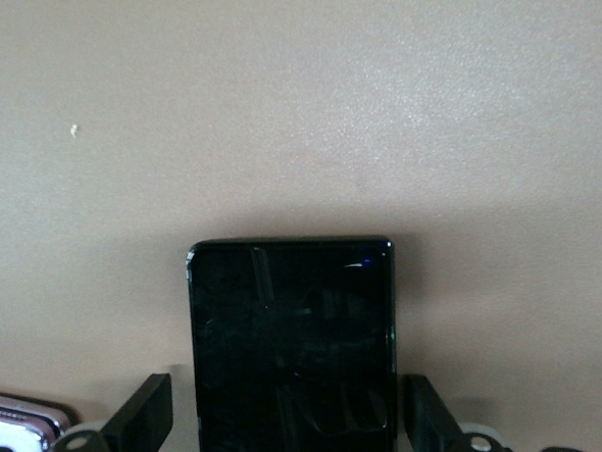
Operator: Estimate the true distance between the long slim black slab at column 291, row 352 and point column 472, row 136. Roughly is fine. Reply in plain English.
Robot: Roughly 0.09m in a straight line.
